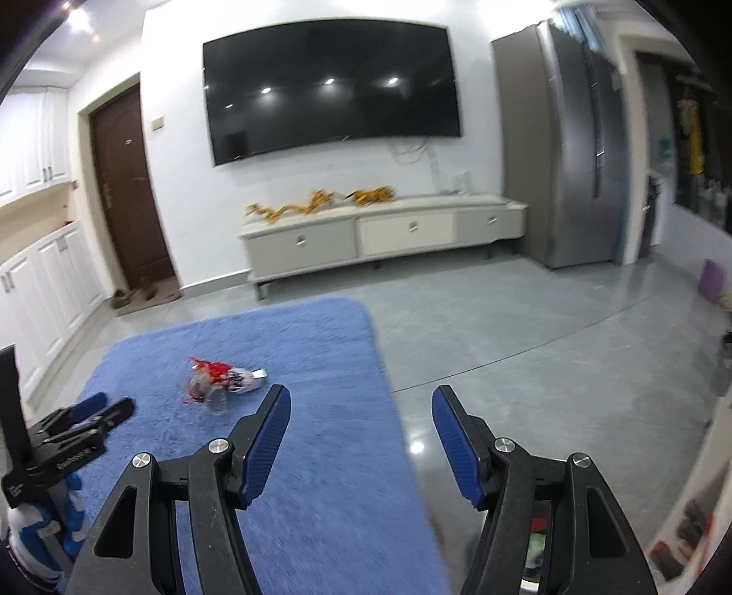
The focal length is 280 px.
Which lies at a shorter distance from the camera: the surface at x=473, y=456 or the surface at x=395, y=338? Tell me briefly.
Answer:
The surface at x=473, y=456, it seems.
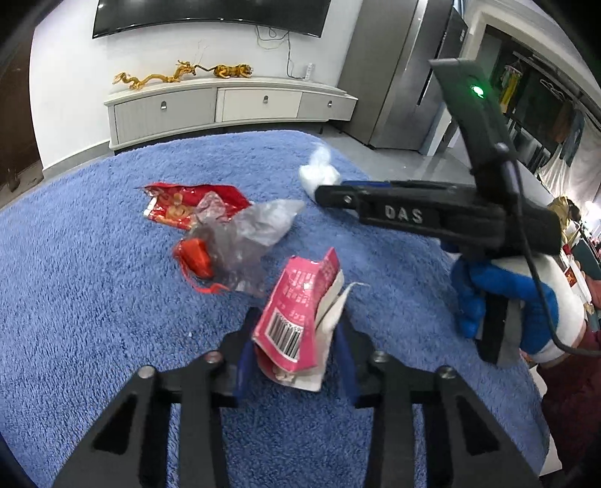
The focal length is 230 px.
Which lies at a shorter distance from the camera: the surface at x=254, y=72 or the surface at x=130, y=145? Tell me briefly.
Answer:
The surface at x=130, y=145, it seems.
